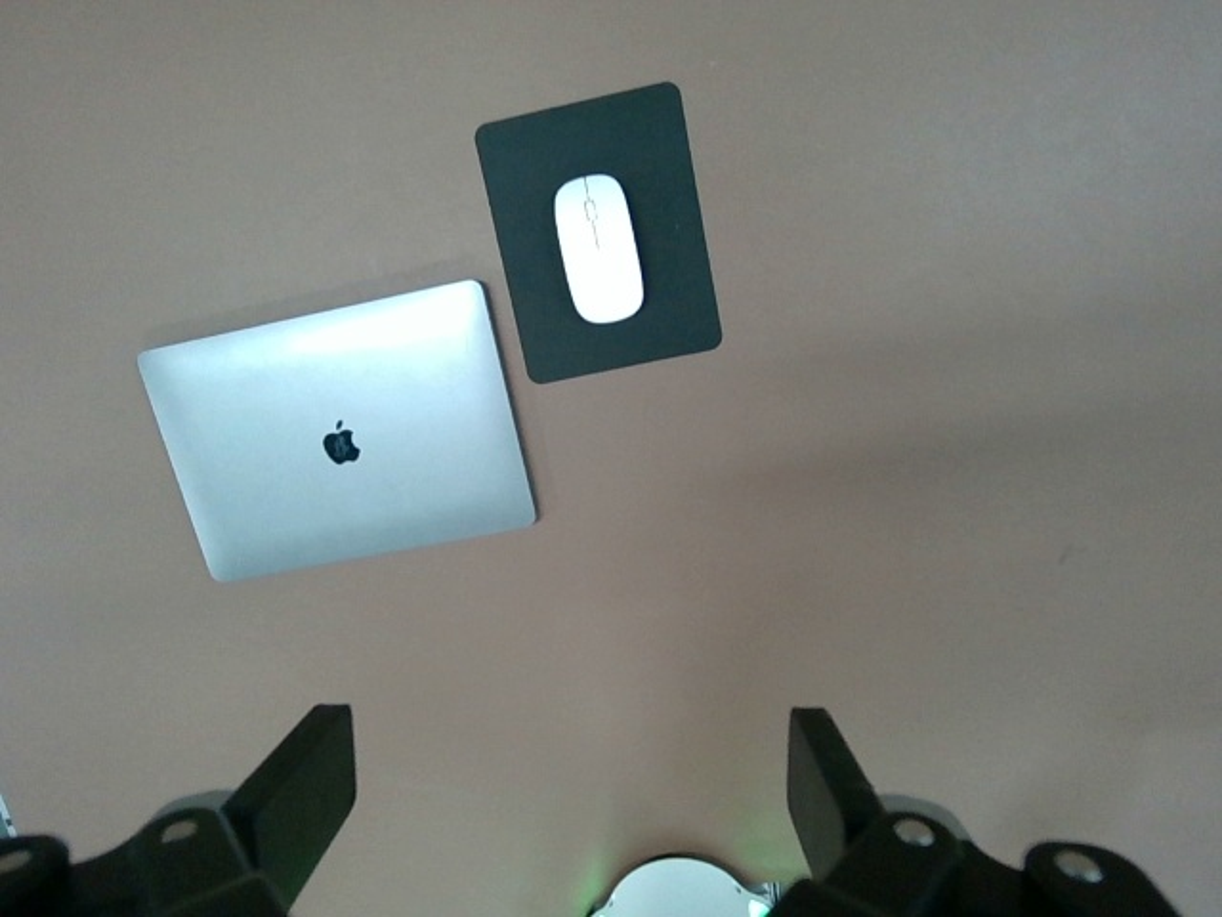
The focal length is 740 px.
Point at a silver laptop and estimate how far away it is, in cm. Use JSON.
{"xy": [340, 434], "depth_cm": 62.9}
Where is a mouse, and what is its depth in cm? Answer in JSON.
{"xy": [600, 256], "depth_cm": 57.9}
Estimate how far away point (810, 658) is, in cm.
67.2
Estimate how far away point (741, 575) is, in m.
0.66
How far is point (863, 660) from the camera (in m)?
0.67
